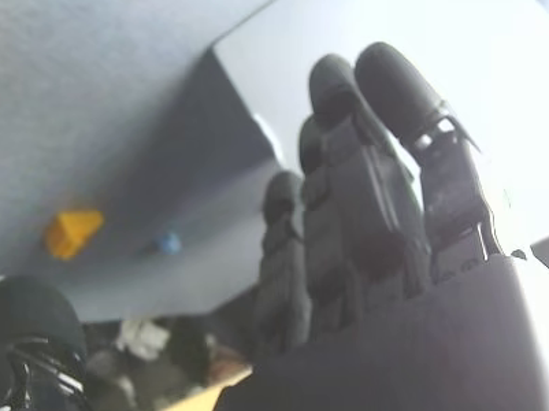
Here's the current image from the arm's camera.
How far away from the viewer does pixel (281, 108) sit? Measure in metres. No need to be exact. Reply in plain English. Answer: The distance from the camera to pixel (281, 108) is 0.24 m.
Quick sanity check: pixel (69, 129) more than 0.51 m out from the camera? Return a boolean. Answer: false
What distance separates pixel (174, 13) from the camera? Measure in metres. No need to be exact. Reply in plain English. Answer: In this image, the depth of pixel (174, 13) is roughly 0.23 m.
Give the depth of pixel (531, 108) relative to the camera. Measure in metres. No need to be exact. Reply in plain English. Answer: Pixel (531, 108) sits 0.20 m from the camera.
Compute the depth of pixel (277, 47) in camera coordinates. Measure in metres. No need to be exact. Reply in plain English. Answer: The estimated depth of pixel (277, 47) from the camera is 0.25 m.
